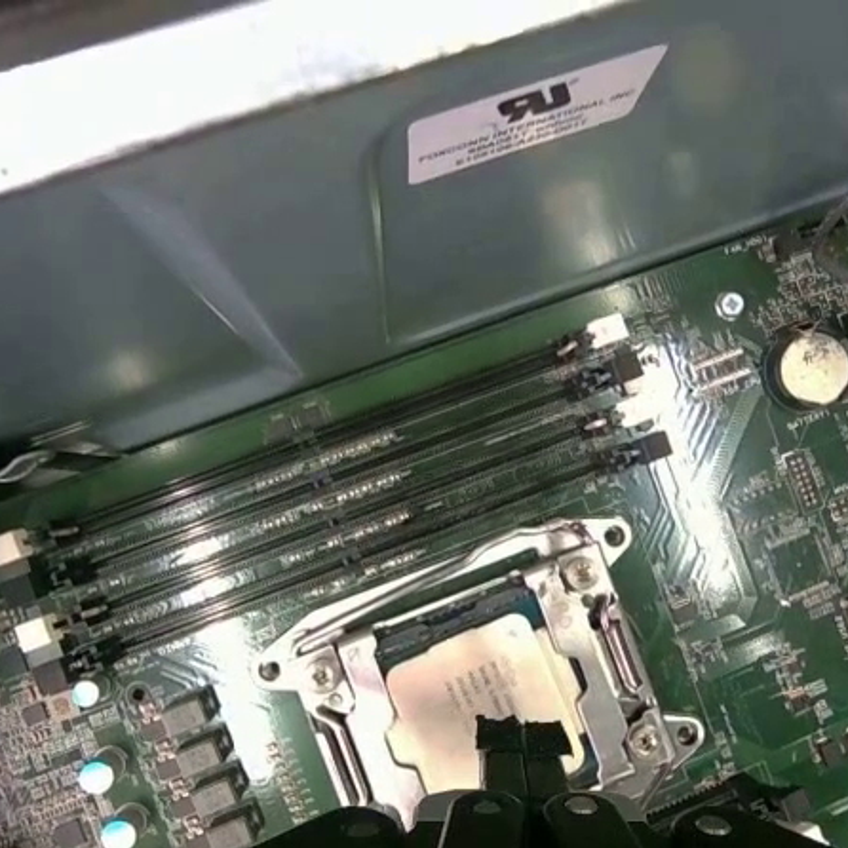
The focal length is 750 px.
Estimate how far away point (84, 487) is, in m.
0.19
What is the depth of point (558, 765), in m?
0.14
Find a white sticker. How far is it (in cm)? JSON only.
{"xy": [462, 137], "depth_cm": 8.8}
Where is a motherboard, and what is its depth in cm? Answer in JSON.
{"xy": [208, 641], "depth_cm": 19.0}
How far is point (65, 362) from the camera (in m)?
0.12
